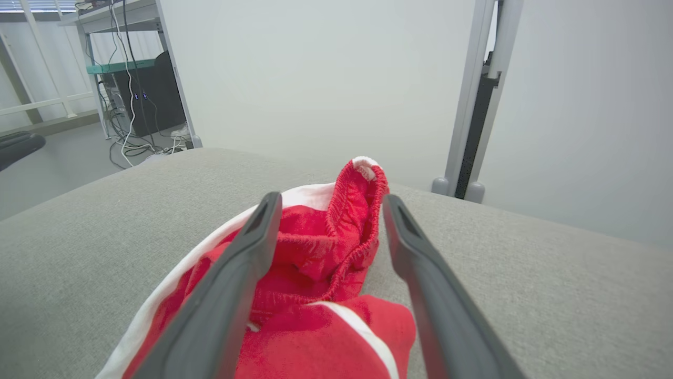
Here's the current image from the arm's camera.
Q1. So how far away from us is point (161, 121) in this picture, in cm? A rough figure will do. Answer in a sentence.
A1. Along the camera's viewing axis, point (161, 121) is 196cm out.

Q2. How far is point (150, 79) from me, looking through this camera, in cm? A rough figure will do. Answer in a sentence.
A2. The camera is separated from point (150, 79) by 175cm.

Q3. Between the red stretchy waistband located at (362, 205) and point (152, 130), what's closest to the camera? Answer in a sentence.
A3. Of point (152, 130) and the red stretchy waistband located at (362, 205), the one nearer the lens is the red stretchy waistband located at (362, 205).

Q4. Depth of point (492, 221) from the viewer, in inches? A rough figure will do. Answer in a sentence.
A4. Measured from the camera, point (492, 221) is 13in away.

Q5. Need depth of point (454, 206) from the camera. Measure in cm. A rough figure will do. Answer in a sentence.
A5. The distance from the camera to point (454, 206) is 35cm.

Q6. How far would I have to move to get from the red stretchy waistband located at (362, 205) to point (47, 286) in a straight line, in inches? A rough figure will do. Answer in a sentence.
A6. The vector from the red stretchy waistband located at (362, 205) to point (47, 286) has a length of 12in.

